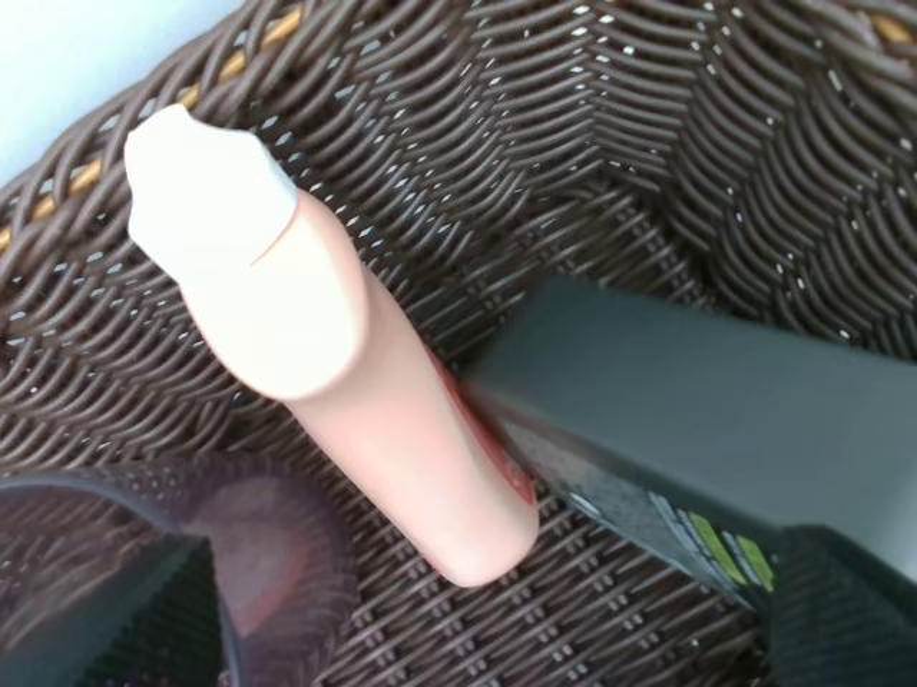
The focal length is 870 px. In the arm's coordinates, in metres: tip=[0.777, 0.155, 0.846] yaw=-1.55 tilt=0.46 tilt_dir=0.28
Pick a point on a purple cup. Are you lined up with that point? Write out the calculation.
Purple cup: pixel (272, 558)
Going straight down, the gripper lands at: (523, 492)
Offset right in the picture ~ -0.051 m
Offset up in the picture ~ -0.010 m
Picture right, in the arm's axes = (cos(yaw), sin(yaw)) = (cos(-1.55), sin(-1.55)) = (0.021, -1.000)
Picture up, in the arm's axes = (-sin(yaw), cos(yaw)) = (1.000, 0.021)
Move = offset right * picture right + offset up * picture up = -0.051 * (0.021, -1.000) + (-0.010) * (1.000, 0.021) = (-0.011, 0.051) m
Target = tip + move = (0.777, 0.155) + (-0.011, 0.051) = (0.766, 0.206) m
Distance to move = sqrt((-0.011)**2 + 0.051**2) = 0.052 m
Lined up (within 0.02 m)? 0.052 >= 0.02, so no
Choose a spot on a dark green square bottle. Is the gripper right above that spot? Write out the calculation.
Dark green square bottle: pixel (674, 417)
Going straight down, the gripper lands at: (523, 492)
Offset right in the picture ~ 0.029 m
Offset up in the picture ~ 0.019 m
Picture right, in the arm's axes = (cos(yaw), sin(yaw)) = (cos(-1.55), sin(-1.55)) = (0.021, -1.000)
Picture up, in the arm's axes = (-sin(yaw), cos(yaw)) = (1.000, 0.021)
Move = offset right * picture right + offset up * picture up = 0.029 * (0.021, -1.000) + 0.019 * (1.000, 0.021) = (0.020, -0.029) m
Target = tip + move = (0.777, 0.155) + (0.020, -0.029) = (0.797, 0.126) m
Distance to move = sqrt(0.020**2 + (-0.029)**2) = 0.035 m
Lined up (within 0.02 m)? 0.035 >= 0.02, so no
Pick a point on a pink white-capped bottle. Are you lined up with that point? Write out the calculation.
Pink white-capped bottle: pixel (358, 387)
Going straight down, the gripper lands at: (523, 492)
Offset right in the picture ~ -0.029 m
Offset up in the picture ~ 0.026 m
Picture right, in the arm's axes = (cos(yaw), sin(yaw)) = (cos(-1.55), sin(-1.55)) = (0.021, -1.000)
Picture up, in the arm's axes = (-sin(yaw), cos(yaw)) = (1.000, 0.021)
Move = offset right * picture right + offset up * picture up = -0.029 * (0.021, -1.000) + 0.026 * (1.000, 0.021) = (0.025, 0.030) m
Target = tip + move = (0.777, 0.155) + (0.025, 0.030) = (0.802, 0.185) m
Distance to move = sqrt(0.025**2 + 0.030**2) = 0.039 m
Lined up (within 0.02 m)? 0.039 >= 0.02, so no
